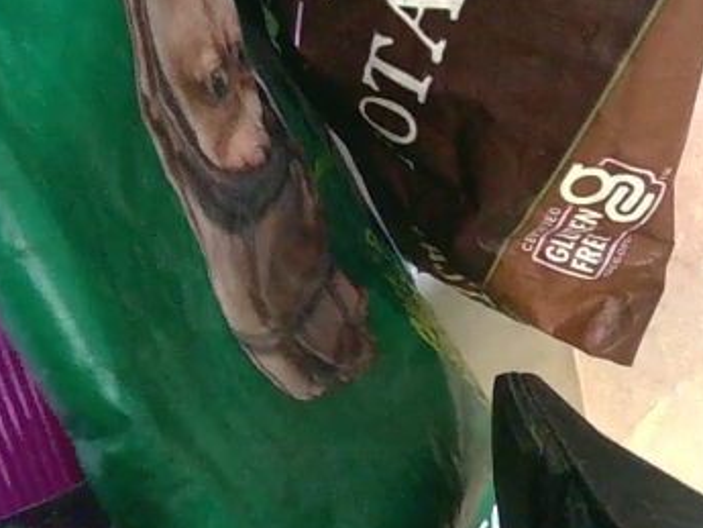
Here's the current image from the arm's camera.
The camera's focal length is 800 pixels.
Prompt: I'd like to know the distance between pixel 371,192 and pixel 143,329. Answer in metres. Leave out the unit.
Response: 0.088

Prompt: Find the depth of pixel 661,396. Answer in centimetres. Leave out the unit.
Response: 20.9

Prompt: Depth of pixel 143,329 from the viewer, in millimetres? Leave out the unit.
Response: 80

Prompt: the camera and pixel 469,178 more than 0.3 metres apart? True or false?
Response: false

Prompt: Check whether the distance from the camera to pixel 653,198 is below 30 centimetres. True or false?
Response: true

